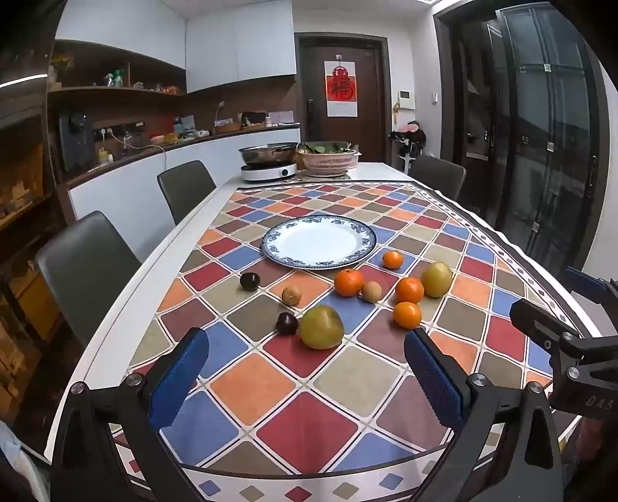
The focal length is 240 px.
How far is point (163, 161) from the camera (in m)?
1.213
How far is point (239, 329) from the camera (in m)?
0.284
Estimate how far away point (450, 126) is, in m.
1.525
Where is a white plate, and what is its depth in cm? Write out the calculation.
Position in the image: (312, 241)
Edges: (262, 241), (376, 241)
Apparent span = 376 - 262 = 114 px
Actual span ~ 21.6 cm
Depth = focal length * actual span / apparent span = 240 * 21.6 / 114 = 45.5 cm
